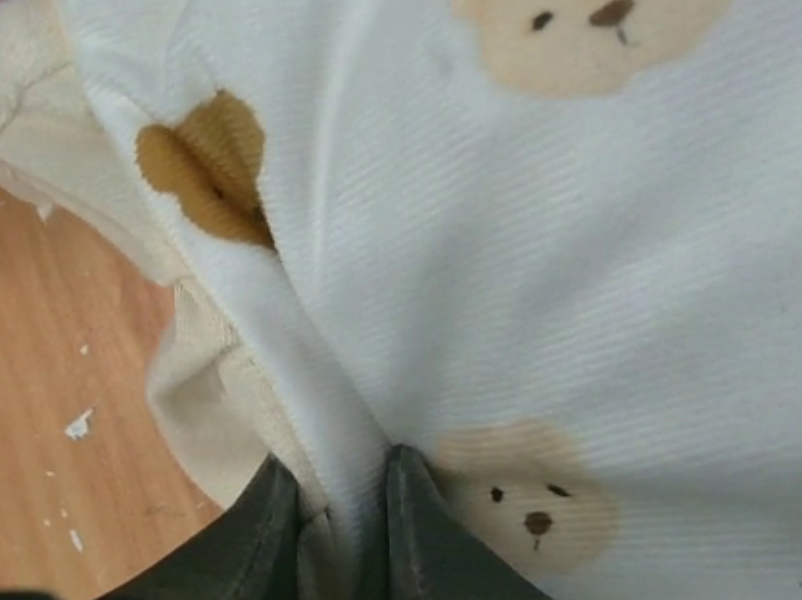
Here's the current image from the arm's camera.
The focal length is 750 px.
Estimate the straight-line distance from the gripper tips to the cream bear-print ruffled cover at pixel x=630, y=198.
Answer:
About 8.0 cm
